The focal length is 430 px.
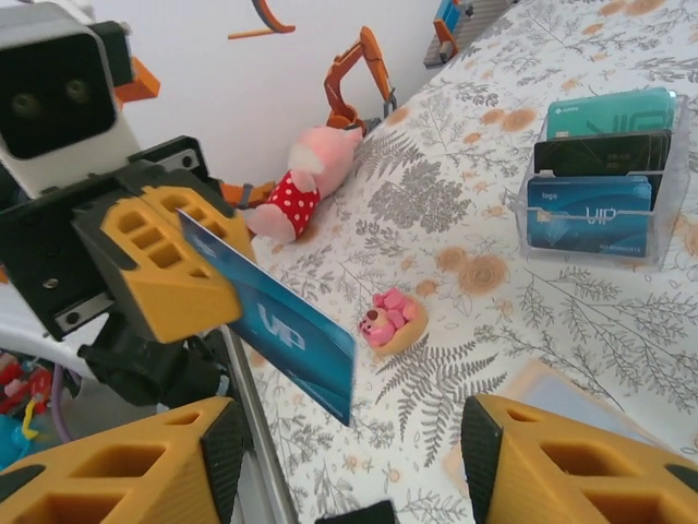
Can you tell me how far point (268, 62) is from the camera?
2.162ft

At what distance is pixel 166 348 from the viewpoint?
0.421 m

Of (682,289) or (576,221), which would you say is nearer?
(682,289)

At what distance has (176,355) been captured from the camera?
1.426 feet

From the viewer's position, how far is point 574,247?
1.141ft

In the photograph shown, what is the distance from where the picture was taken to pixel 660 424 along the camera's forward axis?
0.256 metres

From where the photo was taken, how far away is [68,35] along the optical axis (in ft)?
0.475

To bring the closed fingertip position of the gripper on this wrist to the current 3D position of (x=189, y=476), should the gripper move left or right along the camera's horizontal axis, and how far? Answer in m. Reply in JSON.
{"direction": "left", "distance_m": 0.026}

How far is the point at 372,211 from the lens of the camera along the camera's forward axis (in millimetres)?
557

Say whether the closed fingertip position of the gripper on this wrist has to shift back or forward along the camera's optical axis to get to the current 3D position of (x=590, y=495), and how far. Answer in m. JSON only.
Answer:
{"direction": "back", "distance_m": 0.036}

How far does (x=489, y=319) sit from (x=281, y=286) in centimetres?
27.5

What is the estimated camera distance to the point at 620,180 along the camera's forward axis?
0.314 m

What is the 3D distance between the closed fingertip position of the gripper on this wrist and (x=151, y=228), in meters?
0.115

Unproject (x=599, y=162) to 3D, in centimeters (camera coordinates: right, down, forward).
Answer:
(19.6, -7.8, 33.5)

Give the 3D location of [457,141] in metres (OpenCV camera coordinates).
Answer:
(0.136, -0.152, 0.545)

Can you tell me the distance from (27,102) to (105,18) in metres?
0.521

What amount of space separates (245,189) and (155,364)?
39.5 cm

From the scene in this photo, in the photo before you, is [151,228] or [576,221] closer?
[151,228]

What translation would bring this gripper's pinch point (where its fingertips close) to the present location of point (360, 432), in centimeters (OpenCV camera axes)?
(0.8, 11.3, 27.3)

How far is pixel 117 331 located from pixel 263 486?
199mm

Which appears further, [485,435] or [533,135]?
[533,135]

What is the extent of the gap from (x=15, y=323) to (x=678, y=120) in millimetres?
574

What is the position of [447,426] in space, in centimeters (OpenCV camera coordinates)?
(7.5, 12.6, 32.8)

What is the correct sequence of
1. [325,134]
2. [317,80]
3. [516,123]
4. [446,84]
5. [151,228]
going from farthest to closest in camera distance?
[317,80] > [446,84] > [325,134] > [516,123] > [151,228]

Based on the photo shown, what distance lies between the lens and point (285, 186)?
58.7cm

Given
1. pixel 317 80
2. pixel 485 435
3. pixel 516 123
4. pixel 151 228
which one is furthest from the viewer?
pixel 317 80

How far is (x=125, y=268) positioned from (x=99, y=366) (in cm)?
29.6
